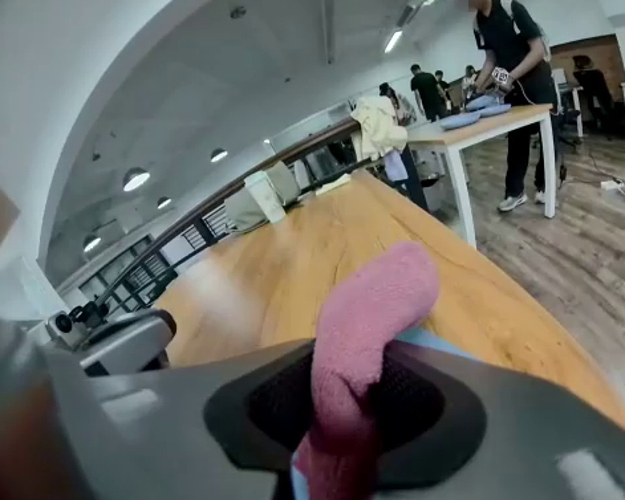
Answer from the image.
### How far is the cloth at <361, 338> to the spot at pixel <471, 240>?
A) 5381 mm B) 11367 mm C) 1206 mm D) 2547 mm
C

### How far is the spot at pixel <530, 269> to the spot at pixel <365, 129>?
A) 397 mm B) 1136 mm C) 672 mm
B

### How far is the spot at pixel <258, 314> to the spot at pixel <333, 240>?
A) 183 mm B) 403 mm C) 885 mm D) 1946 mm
A

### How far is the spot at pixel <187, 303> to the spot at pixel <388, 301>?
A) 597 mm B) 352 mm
A

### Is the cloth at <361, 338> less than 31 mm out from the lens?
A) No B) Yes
A

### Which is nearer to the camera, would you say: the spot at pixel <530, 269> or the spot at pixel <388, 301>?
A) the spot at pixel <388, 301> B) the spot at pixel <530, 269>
A

